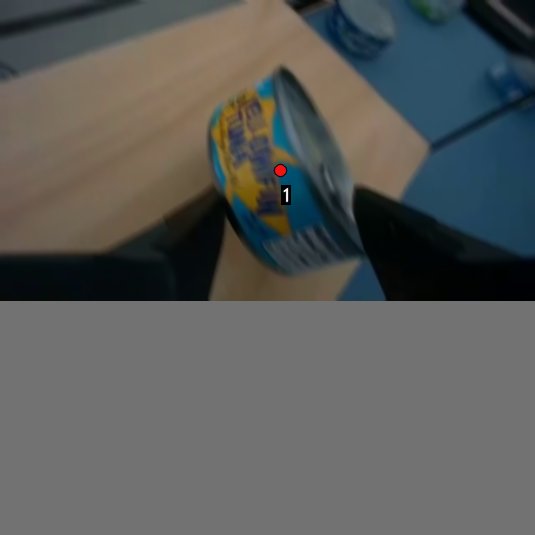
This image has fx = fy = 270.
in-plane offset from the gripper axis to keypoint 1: 1 cm to the left, 2 cm up.
